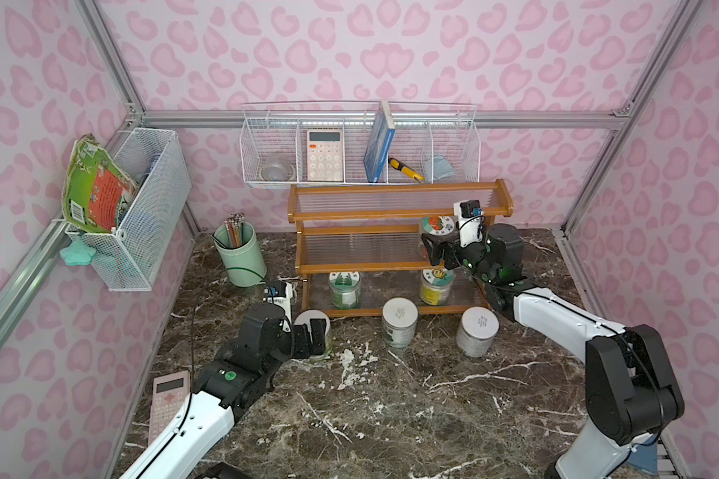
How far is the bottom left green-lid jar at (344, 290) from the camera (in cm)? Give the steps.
Physical size ≈ 10.6 cm
Endpoints: (344, 271), (344, 310)
Apparent size = 310 − 271 = 39 px
Focal length ≈ 390 px
Depth = focal length × physical size / apparent size = 390 × 10.6 / 39 = 106.0 cm
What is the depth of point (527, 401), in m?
0.89
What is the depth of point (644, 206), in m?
0.96
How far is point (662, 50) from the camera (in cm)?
84.8
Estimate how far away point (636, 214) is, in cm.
98.6
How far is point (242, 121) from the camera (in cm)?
92.7
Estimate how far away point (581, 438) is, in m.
0.59
